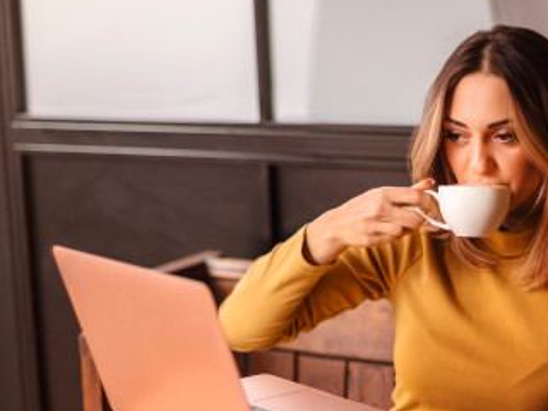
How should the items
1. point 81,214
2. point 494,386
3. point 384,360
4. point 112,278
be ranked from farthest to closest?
point 81,214 → point 384,360 → point 494,386 → point 112,278

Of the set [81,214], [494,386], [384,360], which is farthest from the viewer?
[81,214]

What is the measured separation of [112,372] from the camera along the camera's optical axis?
4.80 ft

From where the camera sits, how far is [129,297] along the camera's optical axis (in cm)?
133

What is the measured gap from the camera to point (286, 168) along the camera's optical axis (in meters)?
2.26

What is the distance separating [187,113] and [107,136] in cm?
20

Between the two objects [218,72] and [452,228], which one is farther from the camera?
[218,72]

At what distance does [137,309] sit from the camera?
1.32 metres

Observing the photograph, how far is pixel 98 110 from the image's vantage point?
2484 millimetres

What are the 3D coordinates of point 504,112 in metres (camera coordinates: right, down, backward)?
(0.33, -0.13, -1.60)

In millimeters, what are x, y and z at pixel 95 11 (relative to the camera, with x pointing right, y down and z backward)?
(-391, -425, -2449)

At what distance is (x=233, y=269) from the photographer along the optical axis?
2183mm

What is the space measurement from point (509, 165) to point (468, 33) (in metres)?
0.50

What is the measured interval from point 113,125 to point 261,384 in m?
0.95

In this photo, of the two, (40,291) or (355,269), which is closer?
(355,269)

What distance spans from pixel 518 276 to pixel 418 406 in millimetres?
251

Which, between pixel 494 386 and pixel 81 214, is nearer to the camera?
pixel 494 386

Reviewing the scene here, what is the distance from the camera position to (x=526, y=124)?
1.58 metres

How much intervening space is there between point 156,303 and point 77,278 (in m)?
0.17

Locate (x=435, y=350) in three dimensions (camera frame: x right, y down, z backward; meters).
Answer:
(0.24, 0.22, -1.66)

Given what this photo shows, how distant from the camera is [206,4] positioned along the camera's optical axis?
7.56 ft

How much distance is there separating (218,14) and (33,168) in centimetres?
61

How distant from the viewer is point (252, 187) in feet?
7.58
